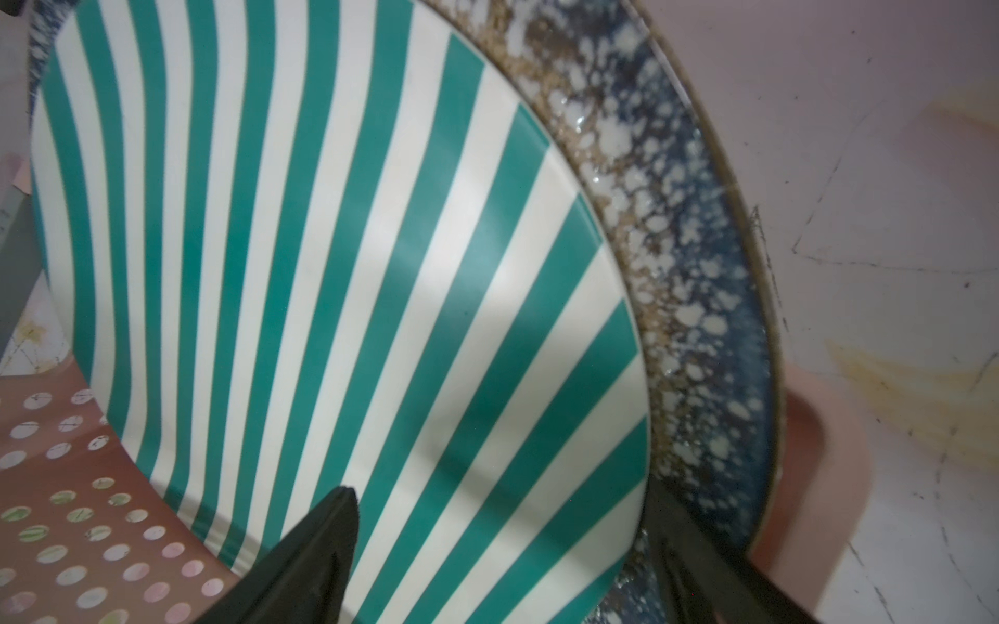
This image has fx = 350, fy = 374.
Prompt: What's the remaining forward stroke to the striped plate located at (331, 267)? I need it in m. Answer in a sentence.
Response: The forward offset of the striped plate located at (331, 267) from the gripper's fingertips along the approach axis is 0.033 metres.

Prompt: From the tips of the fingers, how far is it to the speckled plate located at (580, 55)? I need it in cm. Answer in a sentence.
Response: Measured at the fingertips, my distance to the speckled plate located at (580, 55) is 9.9 centimetres.

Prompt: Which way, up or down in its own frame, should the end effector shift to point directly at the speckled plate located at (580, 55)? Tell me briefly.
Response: Go up.

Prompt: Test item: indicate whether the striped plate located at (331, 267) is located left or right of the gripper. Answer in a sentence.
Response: Measured against the claw, the striped plate located at (331, 267) lies left.

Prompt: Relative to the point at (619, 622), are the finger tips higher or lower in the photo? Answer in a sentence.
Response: The finger tips are higher in the photo.

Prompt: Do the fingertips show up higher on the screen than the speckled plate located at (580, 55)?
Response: No.

